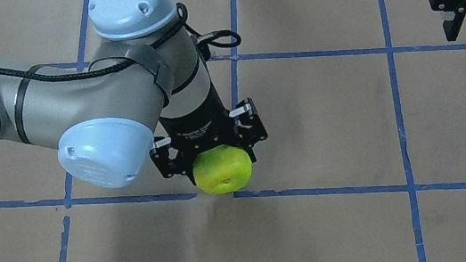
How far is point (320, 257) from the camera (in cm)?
83.8
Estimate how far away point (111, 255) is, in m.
0.86
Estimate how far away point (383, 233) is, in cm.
84.8
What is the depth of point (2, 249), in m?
0.87
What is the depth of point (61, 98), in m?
0.55
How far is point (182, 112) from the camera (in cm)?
67.5
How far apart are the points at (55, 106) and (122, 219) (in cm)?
34.5
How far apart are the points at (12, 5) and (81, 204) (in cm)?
39.8
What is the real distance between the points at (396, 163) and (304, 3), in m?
0.32
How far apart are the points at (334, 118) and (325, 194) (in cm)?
12.6
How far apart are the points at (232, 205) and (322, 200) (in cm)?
12.7
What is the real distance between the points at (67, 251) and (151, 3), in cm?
41.8
